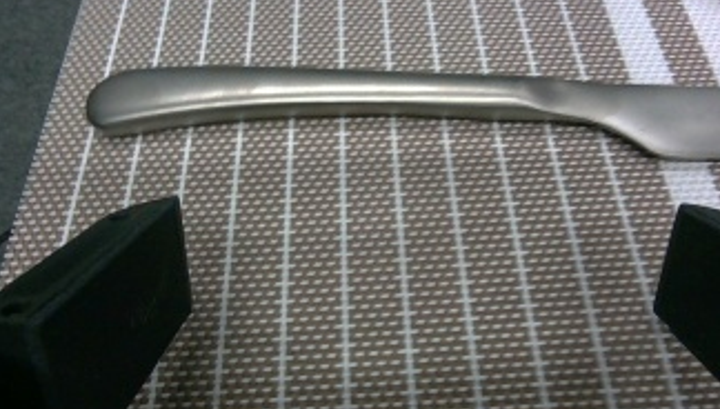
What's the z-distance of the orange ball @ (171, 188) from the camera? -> not in view
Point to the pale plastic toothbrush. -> not in frame
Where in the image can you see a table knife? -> (441, 105)
